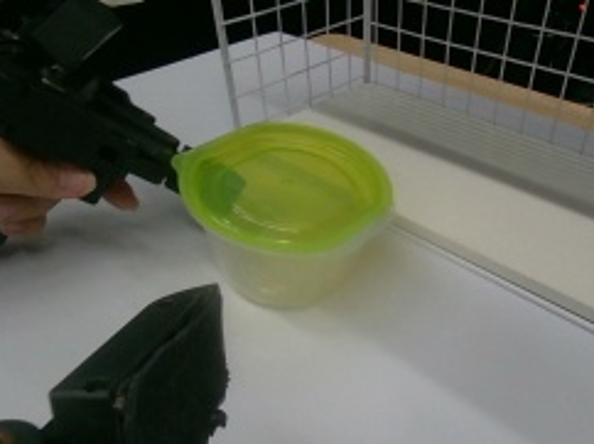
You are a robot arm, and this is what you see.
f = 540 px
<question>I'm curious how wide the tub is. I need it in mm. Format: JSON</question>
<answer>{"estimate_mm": 102}</answer>
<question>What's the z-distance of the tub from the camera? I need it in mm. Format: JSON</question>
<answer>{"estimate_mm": 290}</answer>
